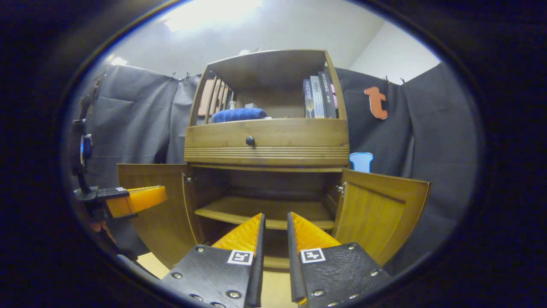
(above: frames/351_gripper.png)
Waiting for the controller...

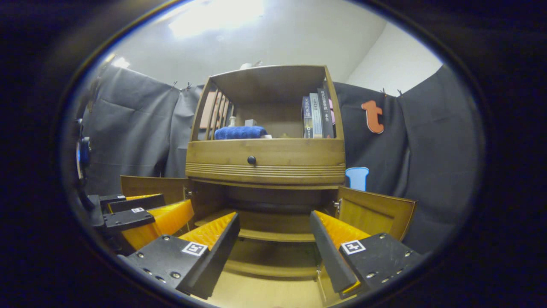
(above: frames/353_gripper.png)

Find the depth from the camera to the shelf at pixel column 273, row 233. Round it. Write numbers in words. forty-two centimetres
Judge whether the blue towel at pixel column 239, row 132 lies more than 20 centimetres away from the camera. yes
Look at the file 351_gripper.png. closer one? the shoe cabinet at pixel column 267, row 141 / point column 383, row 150 the shoe cabinet at pixel column 267, row 141
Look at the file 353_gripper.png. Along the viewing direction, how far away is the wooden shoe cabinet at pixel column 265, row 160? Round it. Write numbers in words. thirty-seven centimetres
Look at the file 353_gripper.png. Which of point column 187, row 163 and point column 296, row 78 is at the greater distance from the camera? point column 296, row 78
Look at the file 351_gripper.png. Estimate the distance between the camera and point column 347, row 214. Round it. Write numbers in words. twenty-eight centimetres
